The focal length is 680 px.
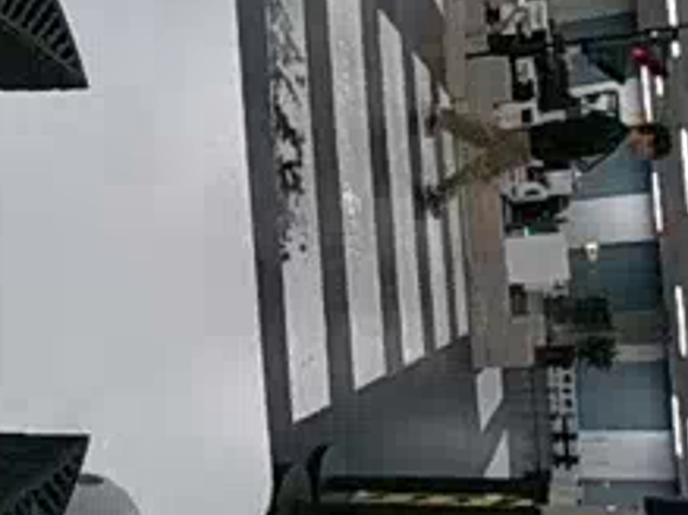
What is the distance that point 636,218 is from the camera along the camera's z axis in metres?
13.889

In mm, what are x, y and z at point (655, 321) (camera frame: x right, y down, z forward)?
(6237, 1297, 13801)

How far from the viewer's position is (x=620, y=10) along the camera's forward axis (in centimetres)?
1375.5

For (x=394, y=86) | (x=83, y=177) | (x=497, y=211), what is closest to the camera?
(x=83, y=177)

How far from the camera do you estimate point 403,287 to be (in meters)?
4.327

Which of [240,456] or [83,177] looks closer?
[83,177]

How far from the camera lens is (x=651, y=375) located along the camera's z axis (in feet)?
45.417

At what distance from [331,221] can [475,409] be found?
3865 mm

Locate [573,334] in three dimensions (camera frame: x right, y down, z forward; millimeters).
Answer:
(4761, 1605, 14286)

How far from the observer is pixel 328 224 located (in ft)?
10.303

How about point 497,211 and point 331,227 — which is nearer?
point 331,227

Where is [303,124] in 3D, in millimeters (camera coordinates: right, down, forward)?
(-176, -573, 2929)

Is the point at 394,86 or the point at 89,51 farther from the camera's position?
the point at 394,86

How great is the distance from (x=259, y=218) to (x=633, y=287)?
42.770 feet

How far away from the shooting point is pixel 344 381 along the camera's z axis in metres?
3.155

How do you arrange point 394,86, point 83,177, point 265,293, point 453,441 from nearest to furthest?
1. point 83,177
2. point 265,293
3. point 394,86
4. point 453,441

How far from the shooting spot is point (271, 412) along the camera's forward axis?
95.71 inches

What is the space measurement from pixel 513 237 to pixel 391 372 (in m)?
5.391

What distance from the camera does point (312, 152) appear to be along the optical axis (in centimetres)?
301.0

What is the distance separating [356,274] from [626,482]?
12.734 metres

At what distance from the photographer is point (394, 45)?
4.598 m

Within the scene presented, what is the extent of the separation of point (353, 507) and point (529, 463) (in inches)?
369.32

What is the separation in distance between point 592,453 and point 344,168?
12.738 metres
